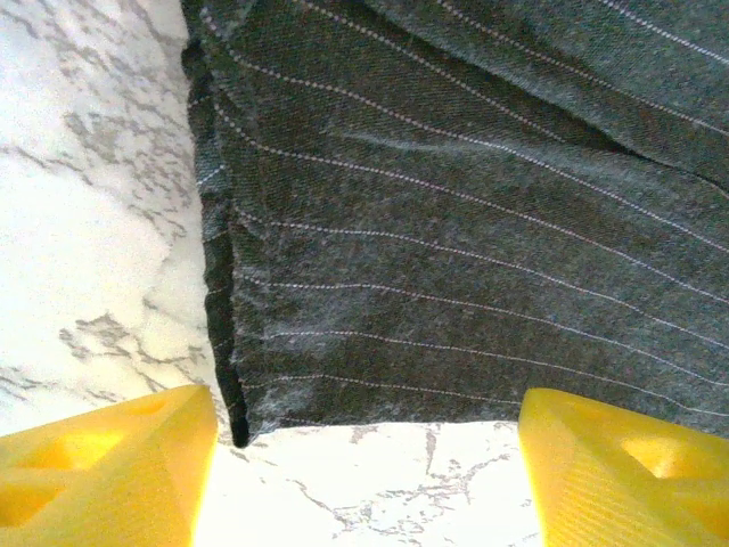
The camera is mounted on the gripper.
Input: What is the distance between the camera and the spot at pixel (276, 409)?
Output: 104 mm.
Input: Which is further into the scene, the spot at pixel (270, 505) or the spot at pixel (63, 128)?
Output: The spot at pixel (270, 505).
Input: Tell me the distance from the camera to the spot at pixel (491, 524).
Output: 147 mm.
